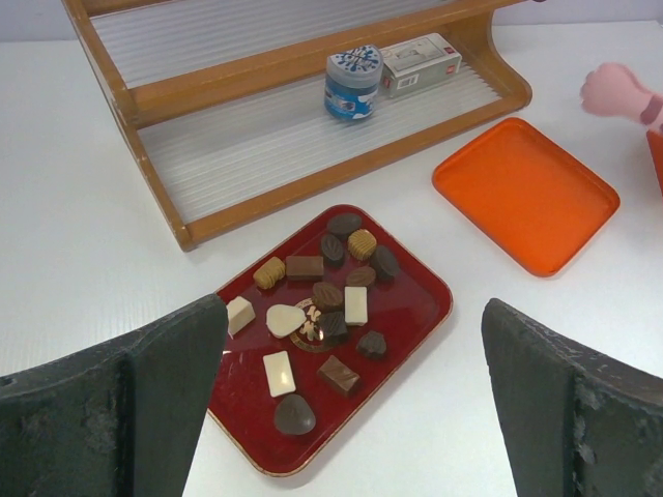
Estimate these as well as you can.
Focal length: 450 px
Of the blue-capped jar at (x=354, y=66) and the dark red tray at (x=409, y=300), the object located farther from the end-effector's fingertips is the blue-capped jar.
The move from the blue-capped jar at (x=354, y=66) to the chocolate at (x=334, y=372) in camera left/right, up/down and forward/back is 1.4 cm left, 31.2 cm down and 10.5 cm back.
